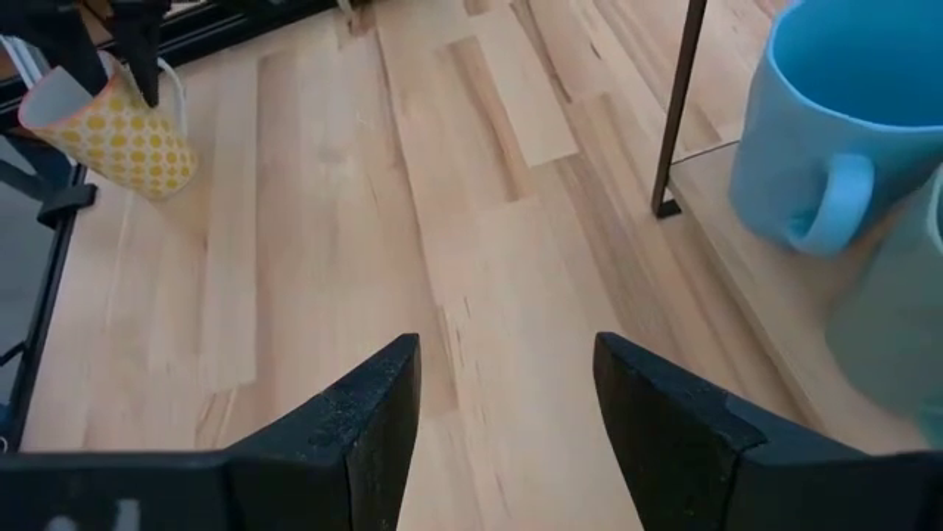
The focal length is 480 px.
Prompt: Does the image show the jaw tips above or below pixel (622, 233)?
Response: below

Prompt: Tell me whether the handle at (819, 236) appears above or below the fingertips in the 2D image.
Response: above

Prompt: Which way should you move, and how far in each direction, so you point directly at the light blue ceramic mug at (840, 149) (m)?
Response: 0.129 meters to the right; 0.035 meters up

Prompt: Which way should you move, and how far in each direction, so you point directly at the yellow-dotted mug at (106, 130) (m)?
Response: 0.300 meters to the left; 0.027 meters up

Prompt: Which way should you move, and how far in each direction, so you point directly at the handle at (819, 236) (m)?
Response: 0.122 meters to the right; 0.004 meters up

